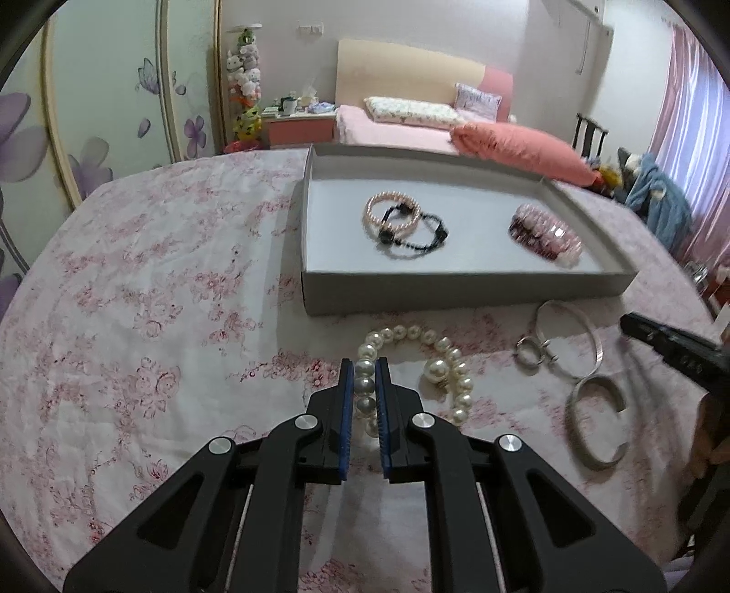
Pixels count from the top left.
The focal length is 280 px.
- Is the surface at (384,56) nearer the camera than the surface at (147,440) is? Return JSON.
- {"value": false}
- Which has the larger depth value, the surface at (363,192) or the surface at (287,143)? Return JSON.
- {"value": "surface at (287,143)"}
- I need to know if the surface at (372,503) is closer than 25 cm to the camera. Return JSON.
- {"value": true}
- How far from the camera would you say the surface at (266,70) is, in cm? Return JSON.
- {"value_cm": 147.6}
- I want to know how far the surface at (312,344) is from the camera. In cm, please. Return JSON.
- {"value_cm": 15.3}
